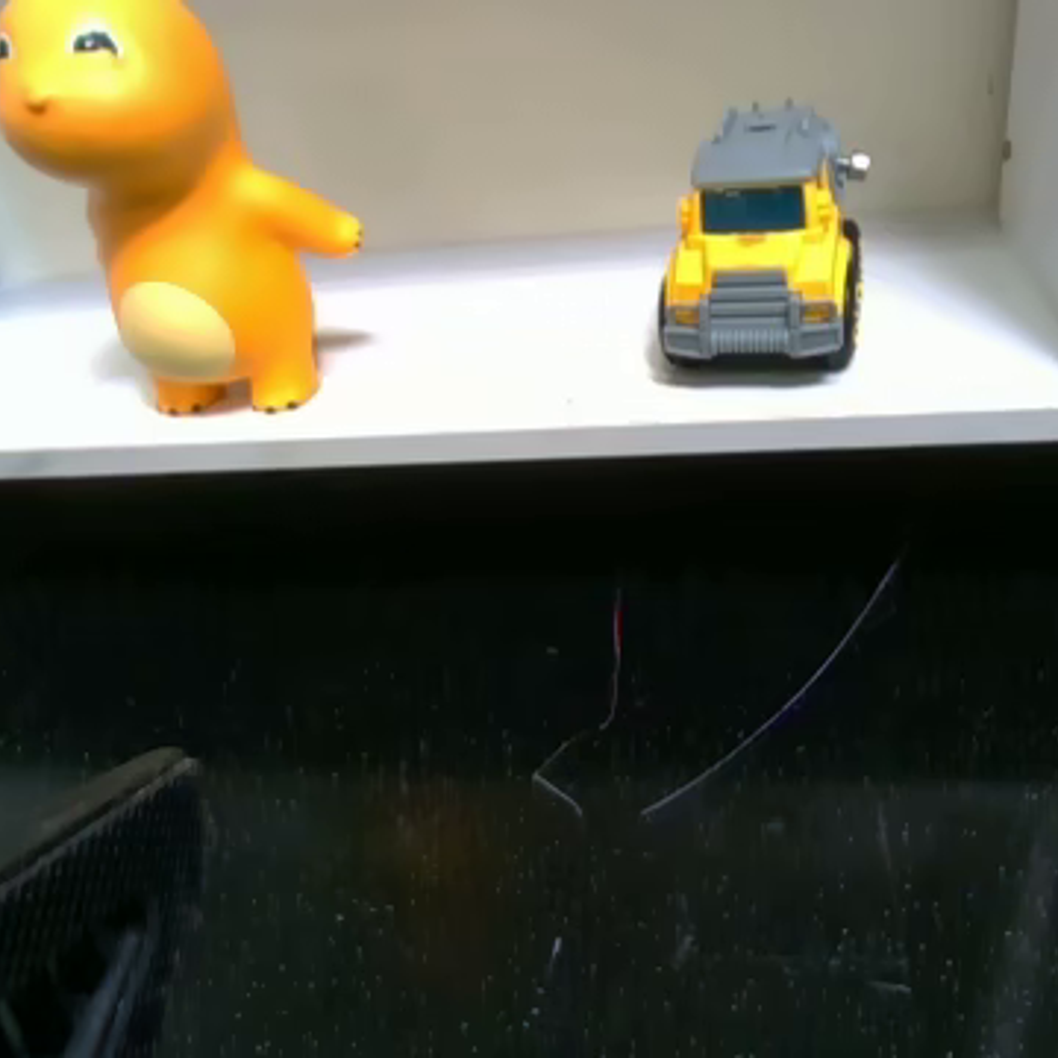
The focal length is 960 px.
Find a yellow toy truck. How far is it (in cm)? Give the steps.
Location: (762, 292)
Endpoints: (756, 359), (771, 109)
Apparent span = sqrt((771 - 756)^2 + (359 - 109)^2) = 250 px
Real span: about 8.0 cm
Depth = focal length * real span / apparent span = 960 * 8.0 / 250 = 30.7 cm
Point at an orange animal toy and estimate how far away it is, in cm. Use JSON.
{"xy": [116, 113], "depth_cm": 27.3}
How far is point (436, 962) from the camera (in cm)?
25.8
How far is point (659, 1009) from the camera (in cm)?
24.0
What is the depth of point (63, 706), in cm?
36.7
